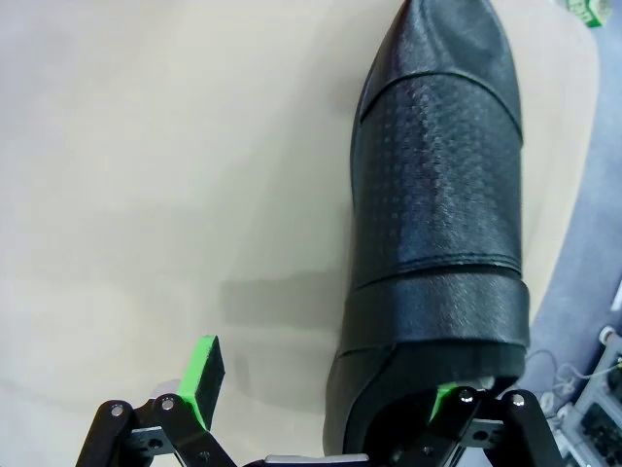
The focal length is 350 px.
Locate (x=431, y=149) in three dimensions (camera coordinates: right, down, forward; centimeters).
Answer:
(4.5, -3.4, 12.4)

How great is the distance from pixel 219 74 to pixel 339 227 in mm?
101

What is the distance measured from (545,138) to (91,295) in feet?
0.969

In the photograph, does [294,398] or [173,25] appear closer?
[173,25]

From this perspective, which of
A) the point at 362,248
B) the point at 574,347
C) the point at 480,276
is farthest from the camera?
the point at 574,347

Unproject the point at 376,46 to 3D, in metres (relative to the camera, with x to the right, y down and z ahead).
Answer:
(0.033, -0.098, 0.158)

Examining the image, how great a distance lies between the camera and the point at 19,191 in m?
0.169

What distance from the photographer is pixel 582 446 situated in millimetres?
1300

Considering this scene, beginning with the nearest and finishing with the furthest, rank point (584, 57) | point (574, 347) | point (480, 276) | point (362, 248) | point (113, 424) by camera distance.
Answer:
point (113, 424) → point (480, 276) → point (362, 248) → point (584, 57) → point (574, 347)

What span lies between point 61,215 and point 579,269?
5.416ft

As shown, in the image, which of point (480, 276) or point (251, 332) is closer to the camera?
point (480, 276)

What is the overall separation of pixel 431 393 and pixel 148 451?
9.2 centimetres

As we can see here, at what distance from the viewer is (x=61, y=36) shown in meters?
0.145

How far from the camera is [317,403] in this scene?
220mm

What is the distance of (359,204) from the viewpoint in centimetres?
14.3

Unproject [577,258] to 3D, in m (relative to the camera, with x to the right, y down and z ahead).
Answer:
(1.110, 0.075, 1.176)

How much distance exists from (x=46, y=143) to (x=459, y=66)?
0.222 m

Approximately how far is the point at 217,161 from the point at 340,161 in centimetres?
6.3

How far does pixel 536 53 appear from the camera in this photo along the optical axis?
159 millimetres

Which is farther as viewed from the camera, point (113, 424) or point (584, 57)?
point (584, 57)

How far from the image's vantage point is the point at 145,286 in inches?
7.50

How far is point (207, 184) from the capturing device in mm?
176

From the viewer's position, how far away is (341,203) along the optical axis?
0.181 m
